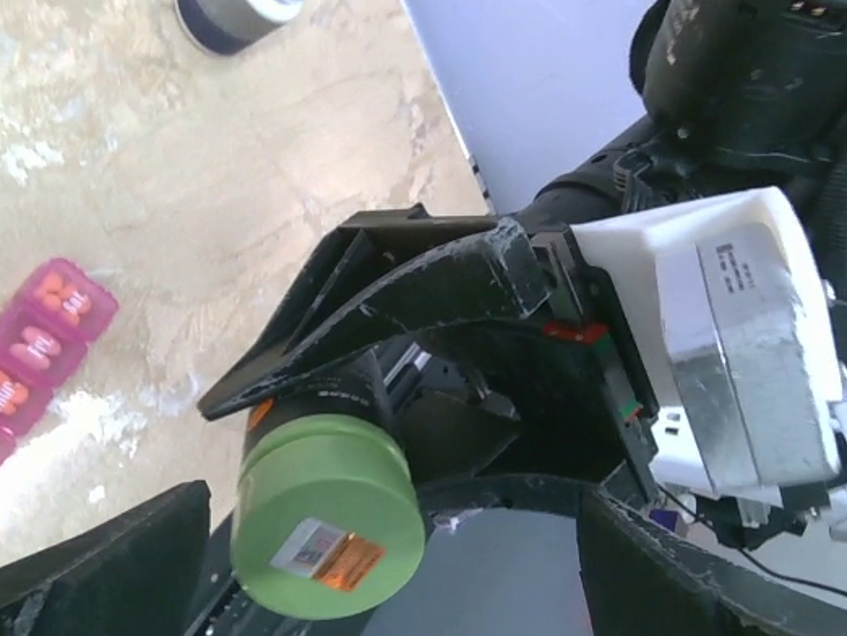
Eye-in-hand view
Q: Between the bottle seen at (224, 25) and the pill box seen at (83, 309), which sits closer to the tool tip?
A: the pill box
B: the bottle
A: A
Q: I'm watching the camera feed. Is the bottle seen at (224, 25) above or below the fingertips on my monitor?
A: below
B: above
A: B
